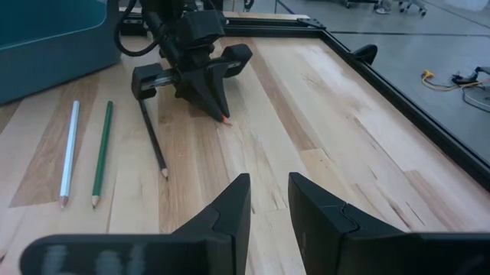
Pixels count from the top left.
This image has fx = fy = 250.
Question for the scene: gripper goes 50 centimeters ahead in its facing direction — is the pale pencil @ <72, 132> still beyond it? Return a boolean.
false
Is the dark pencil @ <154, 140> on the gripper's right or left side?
I'd say left.
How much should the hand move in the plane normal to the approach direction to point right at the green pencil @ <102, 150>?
It's 17.9 centimeters to the left and 5.9 centimeters down in the gripper's frame.
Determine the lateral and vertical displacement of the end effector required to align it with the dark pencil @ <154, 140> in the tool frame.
The in-plane displacement from the gripper axis to the dark pencil @ <154, 140> amounts to 12.6 centimeters to the left and 5.6 centimeters down.
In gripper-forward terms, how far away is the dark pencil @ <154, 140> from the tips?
Still 19.6 centimeters.
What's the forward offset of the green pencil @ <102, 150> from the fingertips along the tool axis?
Approximately 17.2 centimeters.
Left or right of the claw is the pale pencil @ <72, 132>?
left
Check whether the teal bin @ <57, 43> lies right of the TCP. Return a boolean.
false
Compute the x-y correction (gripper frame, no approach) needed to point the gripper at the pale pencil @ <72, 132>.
In the end effector's frame, pointing the fingers straight at the pale pencil @ <72, 132> calls for a shift of 22.6 centimeters to the left and 4.4 centimeters down.
